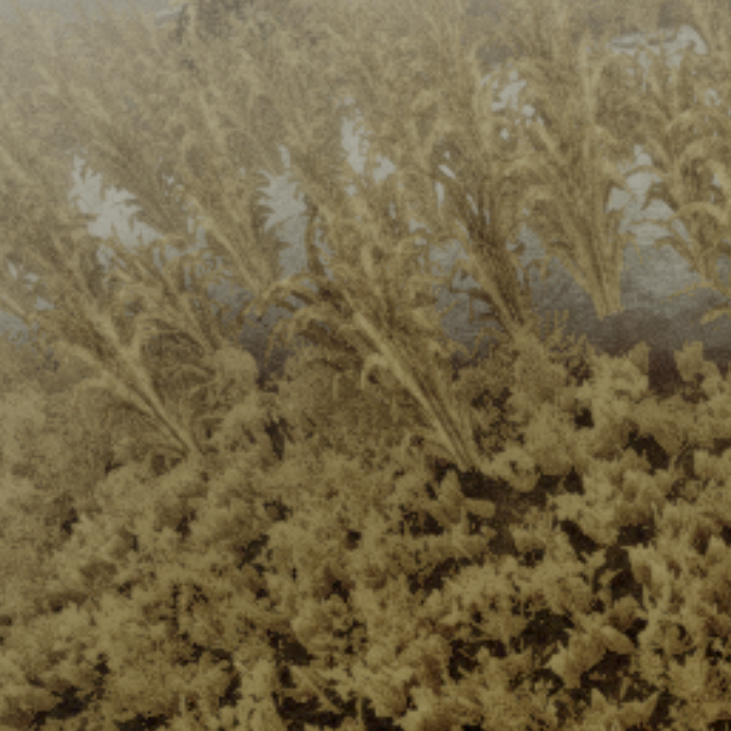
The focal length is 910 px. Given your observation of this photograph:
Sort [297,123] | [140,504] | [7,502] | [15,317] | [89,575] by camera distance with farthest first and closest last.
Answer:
[15,317] → [297,123] → [7,502] → [89,575] → [140,504]

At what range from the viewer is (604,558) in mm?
5110

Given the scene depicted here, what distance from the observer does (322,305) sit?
6.35 meters

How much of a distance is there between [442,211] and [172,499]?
3.64 metres

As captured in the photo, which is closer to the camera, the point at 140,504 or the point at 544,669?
the point at 544,669

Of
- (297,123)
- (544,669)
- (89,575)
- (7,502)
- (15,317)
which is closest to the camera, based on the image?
(544,669)

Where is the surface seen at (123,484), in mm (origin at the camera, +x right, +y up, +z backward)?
(-1853, -966, -7868)

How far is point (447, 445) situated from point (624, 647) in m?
2.00

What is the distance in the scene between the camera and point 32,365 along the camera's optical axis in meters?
10.0

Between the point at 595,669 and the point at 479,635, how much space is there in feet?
2.68

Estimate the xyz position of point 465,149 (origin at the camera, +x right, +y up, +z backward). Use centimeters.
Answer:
(100, 205, -861)

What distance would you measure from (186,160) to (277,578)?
6518 millimetres

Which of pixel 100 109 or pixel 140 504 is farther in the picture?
pixel 100 109

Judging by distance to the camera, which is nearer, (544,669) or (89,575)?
(544,669)

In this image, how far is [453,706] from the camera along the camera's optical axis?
5.21 m

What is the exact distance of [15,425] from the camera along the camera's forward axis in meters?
8.92

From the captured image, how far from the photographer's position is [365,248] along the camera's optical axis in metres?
6.22

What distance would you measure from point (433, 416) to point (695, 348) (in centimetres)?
196

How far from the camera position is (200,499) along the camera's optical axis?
23.9ft

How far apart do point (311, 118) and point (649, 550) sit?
6686 mm

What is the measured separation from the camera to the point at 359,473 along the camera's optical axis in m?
6.38

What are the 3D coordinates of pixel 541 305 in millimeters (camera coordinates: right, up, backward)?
(1581, 519, -7803)

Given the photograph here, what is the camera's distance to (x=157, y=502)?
7.60 metres
